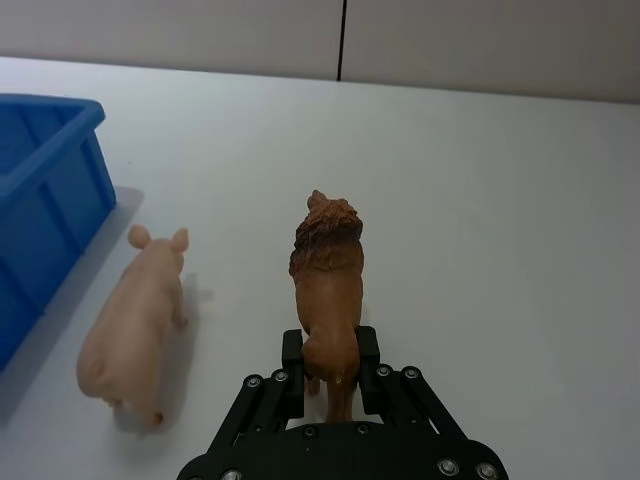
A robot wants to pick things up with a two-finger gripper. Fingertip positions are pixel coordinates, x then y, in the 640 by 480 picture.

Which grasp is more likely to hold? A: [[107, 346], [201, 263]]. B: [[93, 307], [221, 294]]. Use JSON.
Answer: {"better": "B", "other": "finger_hits_object"}

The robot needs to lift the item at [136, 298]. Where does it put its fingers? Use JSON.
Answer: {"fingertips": [[80, 323], [223, 323]]}

